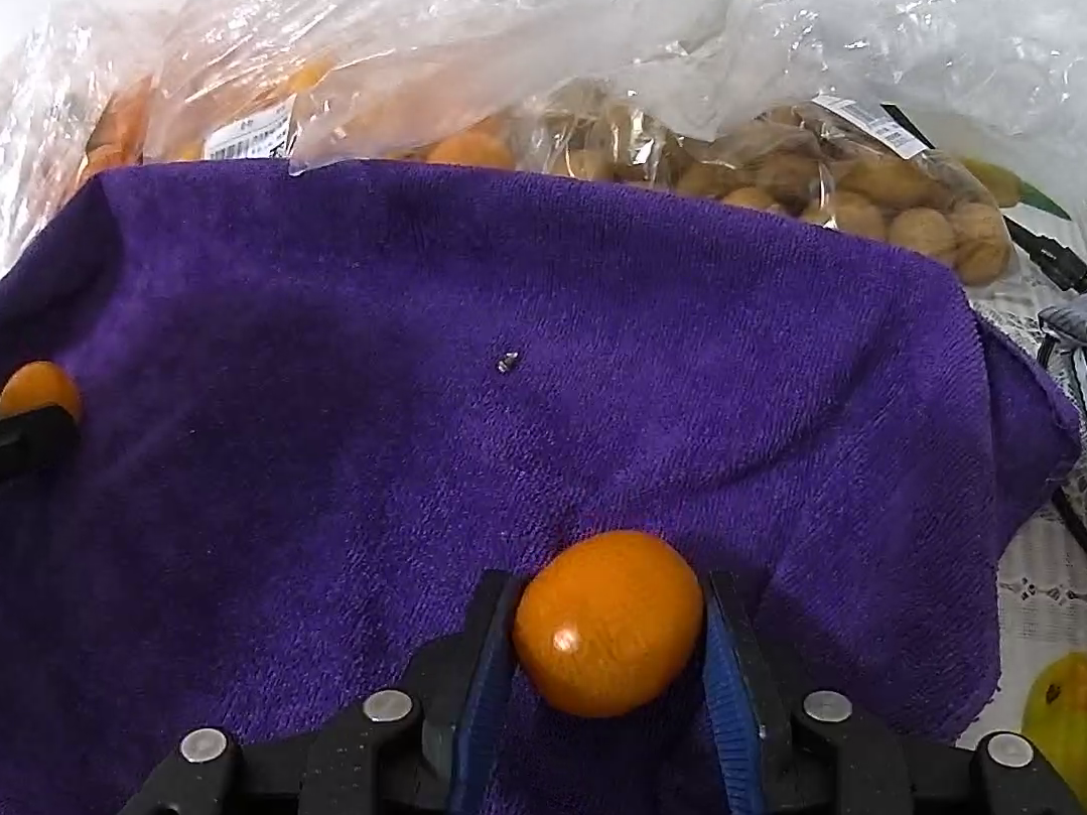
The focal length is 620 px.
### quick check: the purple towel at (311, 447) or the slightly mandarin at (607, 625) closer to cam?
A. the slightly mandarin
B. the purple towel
A

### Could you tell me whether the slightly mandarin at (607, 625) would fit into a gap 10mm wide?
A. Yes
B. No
B

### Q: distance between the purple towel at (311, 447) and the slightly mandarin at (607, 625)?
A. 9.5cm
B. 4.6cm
A

